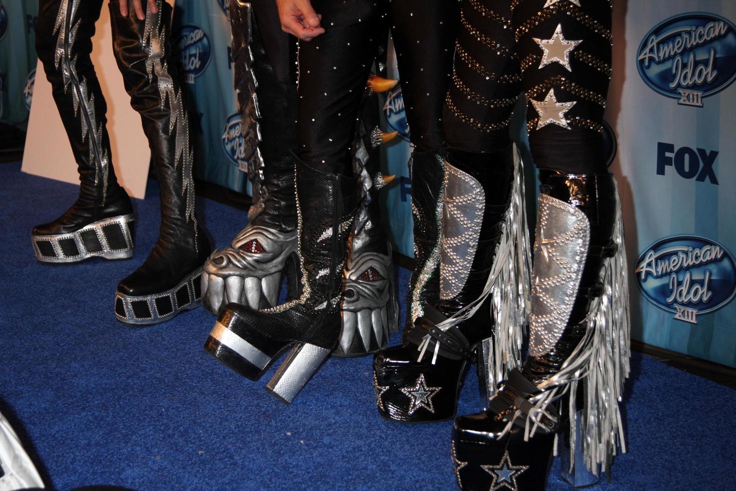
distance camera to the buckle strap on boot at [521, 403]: 5.1 ft
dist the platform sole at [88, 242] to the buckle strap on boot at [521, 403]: 4.4 ft
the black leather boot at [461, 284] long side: 1.6 ft
